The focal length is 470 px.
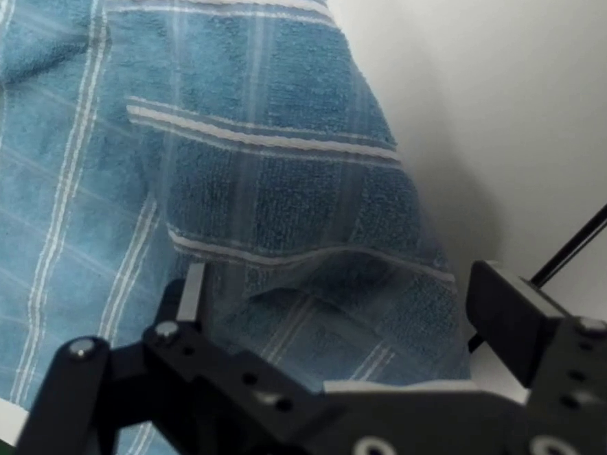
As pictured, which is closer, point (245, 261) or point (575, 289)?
point (245, 261)

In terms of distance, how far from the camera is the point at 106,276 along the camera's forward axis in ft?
1.032

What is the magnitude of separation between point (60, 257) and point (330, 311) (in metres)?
0.191

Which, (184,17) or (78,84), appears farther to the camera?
(78,84)

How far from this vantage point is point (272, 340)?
31.8 cm

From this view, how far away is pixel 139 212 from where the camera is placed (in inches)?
11.42

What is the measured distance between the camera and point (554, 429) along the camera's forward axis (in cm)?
8.0

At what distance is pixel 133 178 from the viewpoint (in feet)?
0.917

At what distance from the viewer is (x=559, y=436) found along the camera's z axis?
0.257 ft

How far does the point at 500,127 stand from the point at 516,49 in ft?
0.117

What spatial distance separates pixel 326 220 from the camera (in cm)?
22.7

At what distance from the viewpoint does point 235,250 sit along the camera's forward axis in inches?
8.98

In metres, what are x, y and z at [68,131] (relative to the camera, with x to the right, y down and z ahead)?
(-0.144, -0.059, 0.271)

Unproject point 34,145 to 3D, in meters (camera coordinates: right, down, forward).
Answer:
(-0.170, -0.052, 0.278)

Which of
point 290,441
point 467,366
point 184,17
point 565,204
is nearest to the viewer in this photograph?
point 290,441

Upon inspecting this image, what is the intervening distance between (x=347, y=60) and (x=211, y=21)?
0.209 ft

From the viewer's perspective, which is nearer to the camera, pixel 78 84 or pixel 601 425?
pixel 601 425

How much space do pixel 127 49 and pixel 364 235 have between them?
155mm

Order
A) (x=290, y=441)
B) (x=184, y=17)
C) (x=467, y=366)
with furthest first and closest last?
(x=467, y=366), (x=184, y=17), (x=290, y=441)

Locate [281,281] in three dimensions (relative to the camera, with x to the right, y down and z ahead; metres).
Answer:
(-0.012, 0.029, 0.253)

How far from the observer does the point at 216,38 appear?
0.208m

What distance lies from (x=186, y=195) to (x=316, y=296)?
0.109 meters

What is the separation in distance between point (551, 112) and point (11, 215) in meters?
0.330
